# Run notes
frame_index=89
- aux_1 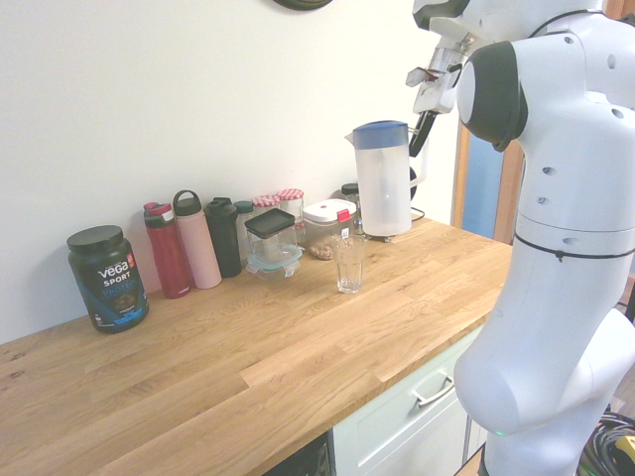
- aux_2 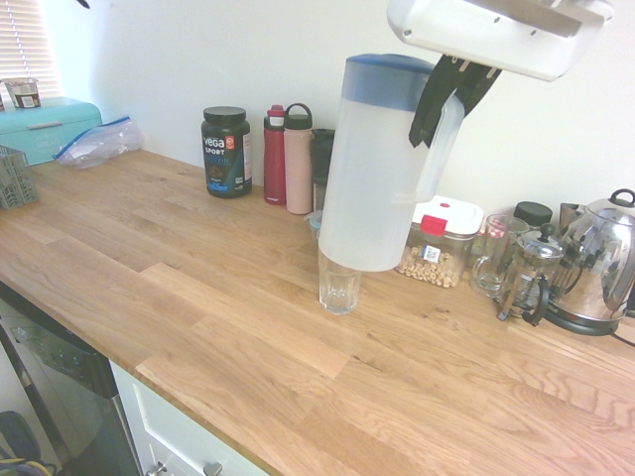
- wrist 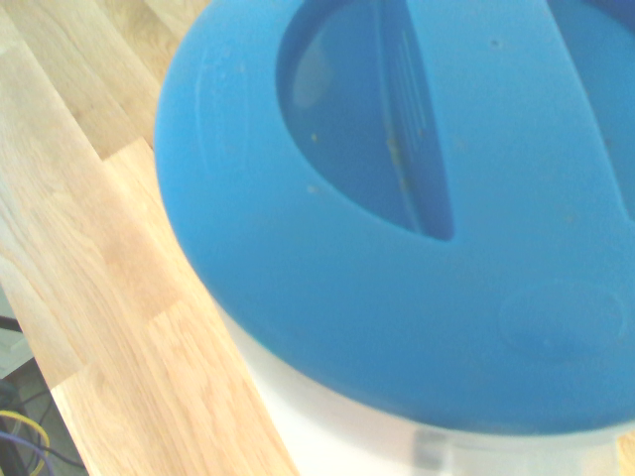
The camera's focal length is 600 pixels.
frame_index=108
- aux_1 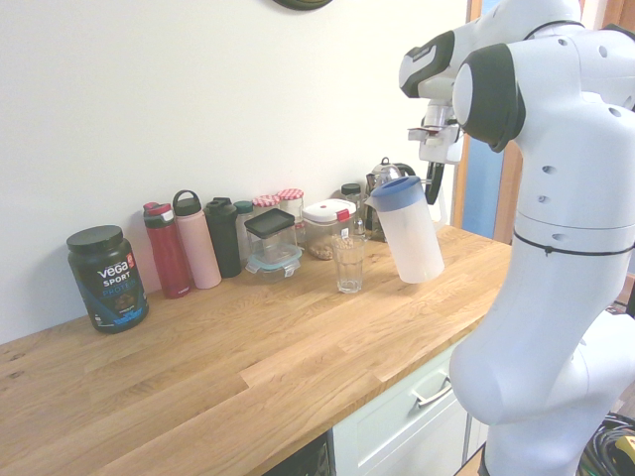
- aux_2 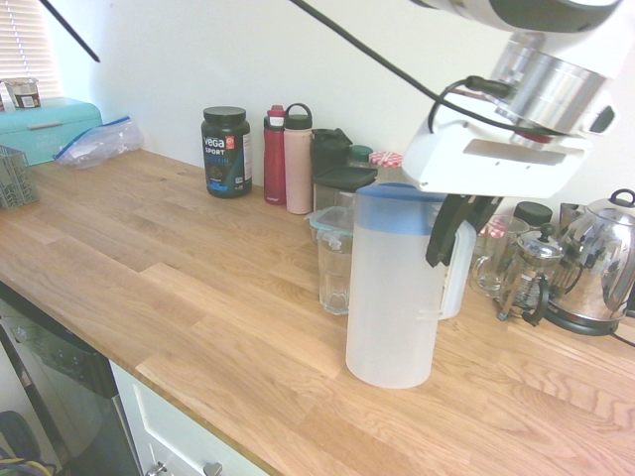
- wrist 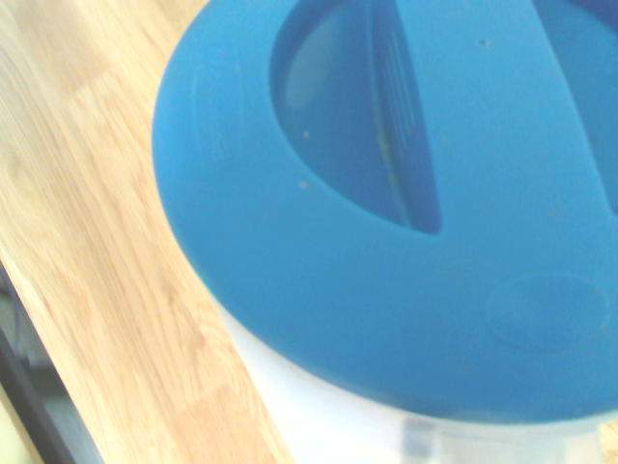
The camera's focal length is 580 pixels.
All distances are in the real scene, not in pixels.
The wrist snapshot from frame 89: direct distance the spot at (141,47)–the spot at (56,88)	11 cm
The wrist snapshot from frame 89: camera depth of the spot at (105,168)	65 cm
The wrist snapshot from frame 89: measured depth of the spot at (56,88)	71 cm
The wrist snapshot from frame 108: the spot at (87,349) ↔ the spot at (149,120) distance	17 cm
